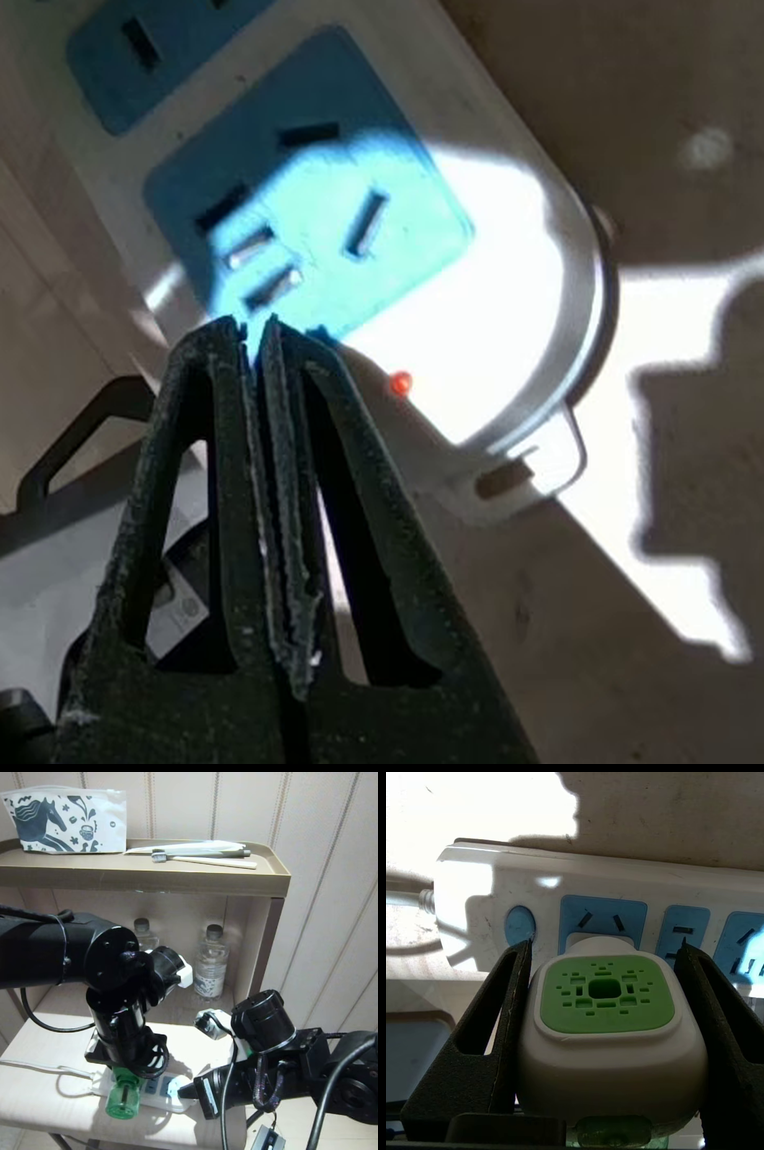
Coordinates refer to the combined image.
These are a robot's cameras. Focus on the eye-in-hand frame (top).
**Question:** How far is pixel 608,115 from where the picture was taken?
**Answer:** 0.145 metres.

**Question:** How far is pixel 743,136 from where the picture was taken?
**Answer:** 0.140 metres.

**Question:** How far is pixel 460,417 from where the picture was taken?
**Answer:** 0.140 metres.

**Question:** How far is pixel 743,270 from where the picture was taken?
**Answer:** 0.139 metres.

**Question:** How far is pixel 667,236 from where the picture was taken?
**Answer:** 0.142 metres.

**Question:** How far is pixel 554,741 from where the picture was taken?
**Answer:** 0.145 metres.

